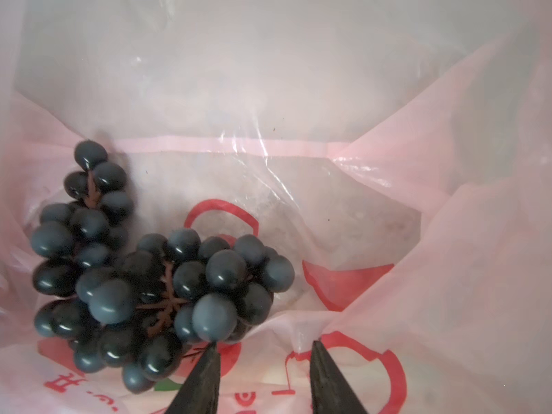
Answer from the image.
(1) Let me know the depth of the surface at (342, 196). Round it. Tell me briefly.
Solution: Along the camera's viewing axis, the surface at (342, 196) is 16 centimetres out.
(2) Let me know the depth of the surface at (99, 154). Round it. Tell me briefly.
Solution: Along the camera's viewing axis, the surface at (99, 154) is 15 centimetres out.
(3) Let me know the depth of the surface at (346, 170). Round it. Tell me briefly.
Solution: Along the camera's viewing axis, the surface at (346, 170) is 16 centimetres out.
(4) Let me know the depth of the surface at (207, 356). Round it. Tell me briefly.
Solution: Along the camera's viewing axis, the surface at (207, 356) is 8 centimetres out.
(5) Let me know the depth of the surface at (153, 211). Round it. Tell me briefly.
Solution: Along the camera's viewing axis, the surface at (153, 211) is 16 centimetres out.
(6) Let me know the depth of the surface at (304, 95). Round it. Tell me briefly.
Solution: Along the camera's viewing axis, the surface at (304, 95) is 16 centimetres out.
